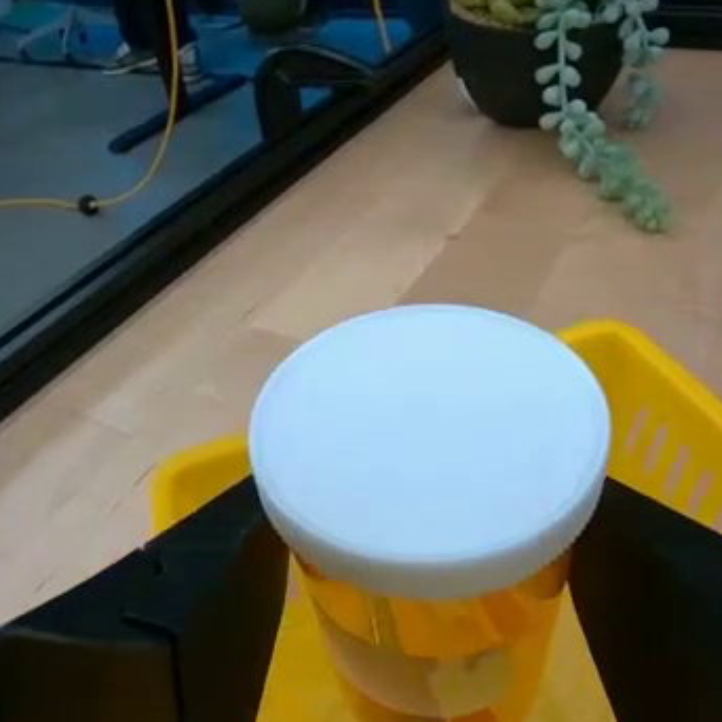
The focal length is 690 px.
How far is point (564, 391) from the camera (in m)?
0.084
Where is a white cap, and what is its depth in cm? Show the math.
Position in the image: (431, 429)
Endpoints: (250, 452), (606, 452)
Size in the image = 606 - 250 = 356 px
Actual size ~ 4.2 cm
Distance from the camera = focal length * actual size / size in the image = 690 * 4.2 / 356 = 8.1 cm
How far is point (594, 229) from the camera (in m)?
0.291
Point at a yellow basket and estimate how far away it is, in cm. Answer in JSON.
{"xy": [695, 457], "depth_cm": 14.4}
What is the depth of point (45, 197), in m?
2.447
